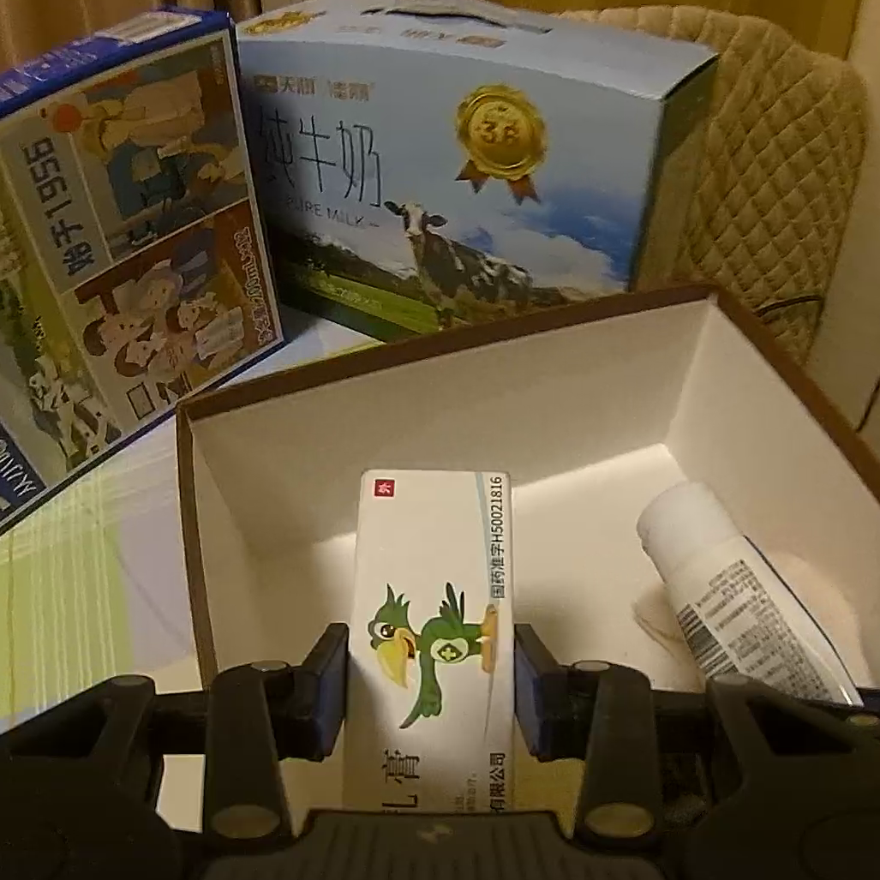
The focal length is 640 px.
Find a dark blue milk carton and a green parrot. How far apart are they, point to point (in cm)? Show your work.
Dark blue milk carton: pixel (4, 283), depth: about 24.5 cm
Green parrot: pixel (452, 632), depth: about 14.2 cm
Offset in the image plane: about 24.7 cm
Depth offset = 24.5 - 14.2 = 10.3 cm
Total distance = sqrt(offset in the image plane^2 + depth offset^2) = sqrt(24.7^2 + 10.3^2) = 26.8 cm
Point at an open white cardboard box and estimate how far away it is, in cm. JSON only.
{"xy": [621, 386], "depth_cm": 30.4}
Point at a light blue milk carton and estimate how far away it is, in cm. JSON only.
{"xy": [475, 171], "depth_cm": 28.2}
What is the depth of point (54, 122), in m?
0.214
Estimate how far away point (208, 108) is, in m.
0.266
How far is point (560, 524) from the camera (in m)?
0.329
